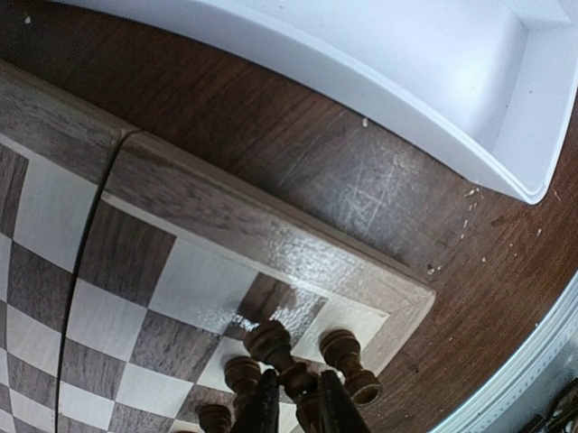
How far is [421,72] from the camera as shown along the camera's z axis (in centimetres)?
11.4

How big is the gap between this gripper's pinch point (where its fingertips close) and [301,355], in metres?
0.028

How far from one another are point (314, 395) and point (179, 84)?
11.5 cm

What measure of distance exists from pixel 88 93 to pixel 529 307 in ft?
1.079

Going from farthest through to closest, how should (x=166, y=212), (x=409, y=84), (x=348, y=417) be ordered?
1. (x=409, y=84)
2. (x=166, y=212)
3. (x=348, y=417)

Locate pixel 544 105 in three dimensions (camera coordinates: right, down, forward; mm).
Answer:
(121, -58, 107)

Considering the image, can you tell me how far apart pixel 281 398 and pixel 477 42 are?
198 mm

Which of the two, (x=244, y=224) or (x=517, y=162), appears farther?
(x=517, y=162)

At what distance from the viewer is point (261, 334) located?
0.098 meters

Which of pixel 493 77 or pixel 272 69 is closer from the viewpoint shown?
pixel 272 69

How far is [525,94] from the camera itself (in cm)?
11.9

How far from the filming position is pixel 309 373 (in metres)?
0.086

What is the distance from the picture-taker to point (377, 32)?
0.104 m

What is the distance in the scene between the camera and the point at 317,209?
0.127m

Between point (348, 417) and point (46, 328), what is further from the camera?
point (46, 328)

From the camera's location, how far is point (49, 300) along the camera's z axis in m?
0.085

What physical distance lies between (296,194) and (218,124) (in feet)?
0.137

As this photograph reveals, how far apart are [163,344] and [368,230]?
0.100m

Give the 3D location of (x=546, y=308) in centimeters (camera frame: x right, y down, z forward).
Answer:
(24.3, 8.1, 22.0)

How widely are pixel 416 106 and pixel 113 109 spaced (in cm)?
10.5

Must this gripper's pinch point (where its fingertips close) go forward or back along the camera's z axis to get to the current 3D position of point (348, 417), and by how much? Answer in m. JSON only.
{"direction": "back", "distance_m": 0.029}

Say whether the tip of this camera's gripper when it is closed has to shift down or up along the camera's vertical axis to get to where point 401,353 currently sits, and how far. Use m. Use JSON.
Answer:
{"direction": "down", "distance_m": 0.029}

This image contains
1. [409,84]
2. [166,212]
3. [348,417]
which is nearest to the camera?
[348,417]

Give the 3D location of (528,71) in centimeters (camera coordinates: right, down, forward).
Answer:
(12.5, -8.3, 11.7)

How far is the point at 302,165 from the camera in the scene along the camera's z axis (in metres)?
0.120

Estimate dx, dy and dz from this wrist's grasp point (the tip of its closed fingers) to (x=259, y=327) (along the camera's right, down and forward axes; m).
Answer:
(-0.014, -0.018, 0.008)

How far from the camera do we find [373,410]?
192mm
